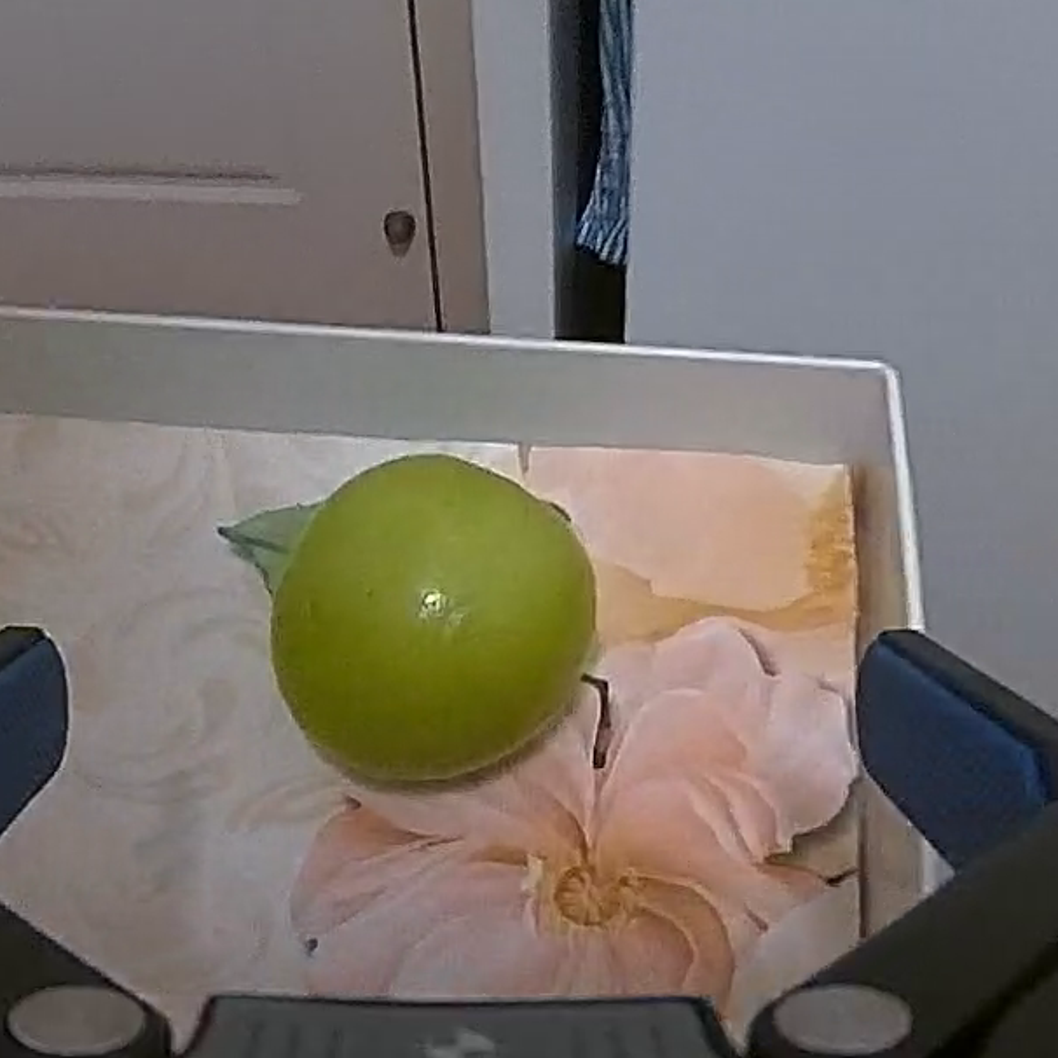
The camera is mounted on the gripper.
The green apple seen at <432, 604> appears at a camera distance of 20.8 centimeters.
To fit around the green apple seen at <432, 604>, the fingers should spread 5.8 centimeters.
